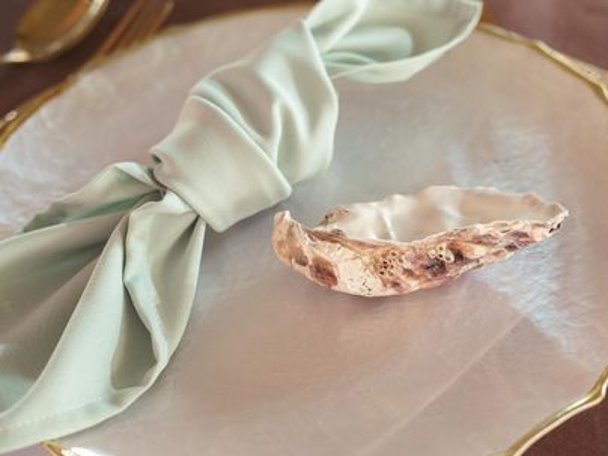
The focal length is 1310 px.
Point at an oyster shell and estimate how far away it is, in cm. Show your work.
Location: (414, 238)
Edges: (279, 256), (565, 217)
Apparent size = sqrt((565 - 279)^2 + (256 - 217)^2) = 289 px
Actual size: about 10.6 cm
Depth = focal length * actual size / apparent size = 1310 * 10.6 / 289 = 48.0 cm
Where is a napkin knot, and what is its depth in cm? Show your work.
Location: (252, 131)
Edges: (187, 202), (321, 57)
Apparent size = sqrt((321 - 187)^2 + (202 - 57)^2) = 197 px
Actual size: about 7.8 cm
Depth = focal length * actual size / apparent size = 1310 * 7.8 / 197 = 51.9 cm
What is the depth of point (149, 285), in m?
0.496
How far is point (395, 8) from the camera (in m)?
0.559
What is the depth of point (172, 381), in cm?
48.1
